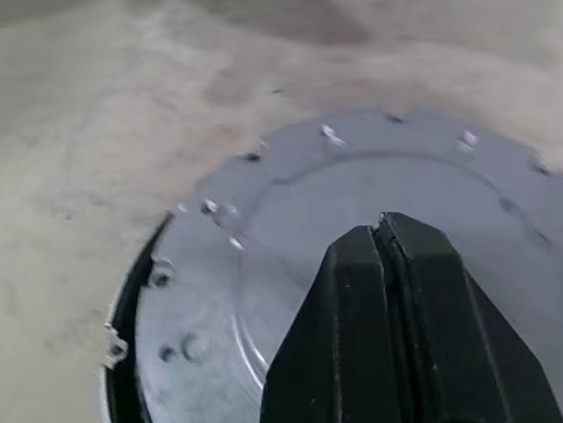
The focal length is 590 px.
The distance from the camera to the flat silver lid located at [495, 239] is 10.3 centimeters.
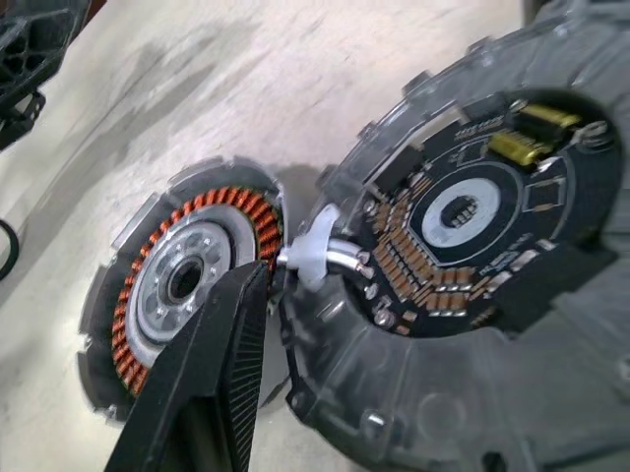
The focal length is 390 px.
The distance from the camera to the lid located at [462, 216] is 9.9 centimeters.
